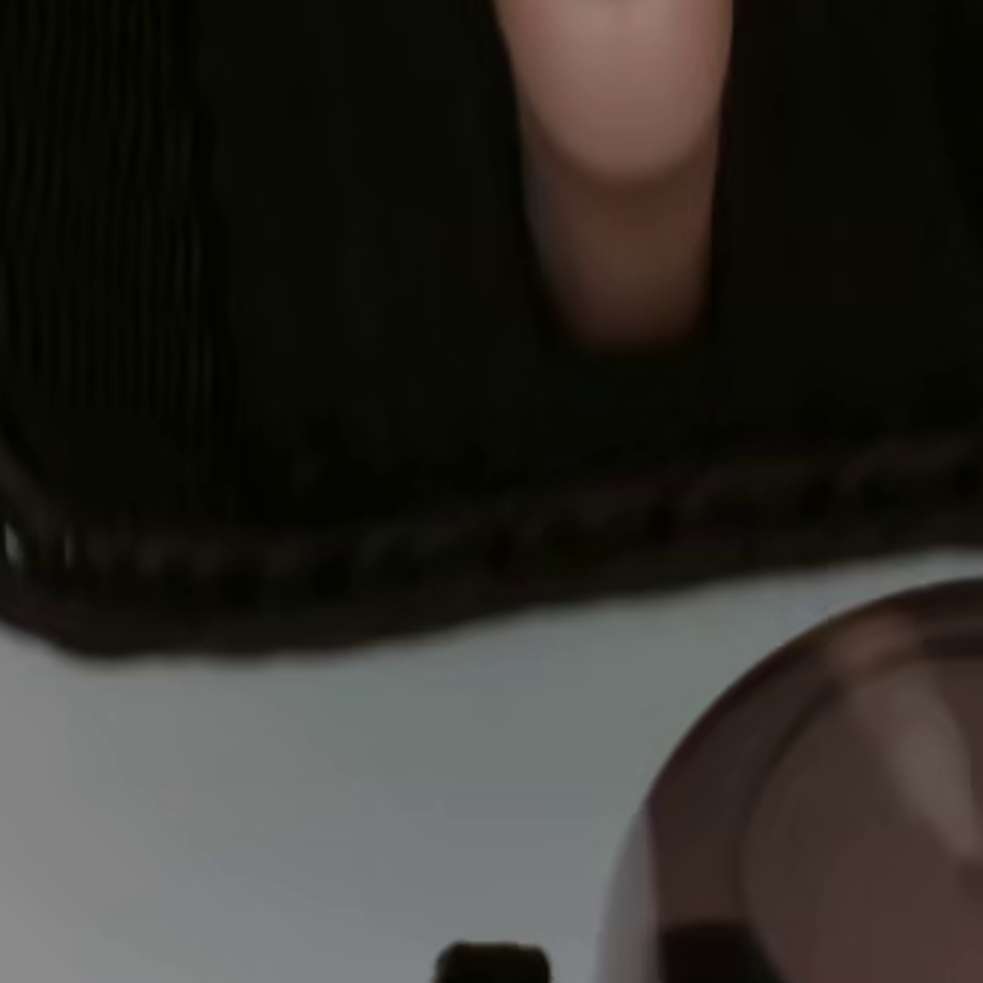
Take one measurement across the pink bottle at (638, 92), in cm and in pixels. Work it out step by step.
Physical size ≈ 2.9 cm
Edge pixels: (519, 92), (722, 92)
Size in pixels = 722 - 519 = 203 px
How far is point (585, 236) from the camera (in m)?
0.290
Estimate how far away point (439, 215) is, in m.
0.339
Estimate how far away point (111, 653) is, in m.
0.229
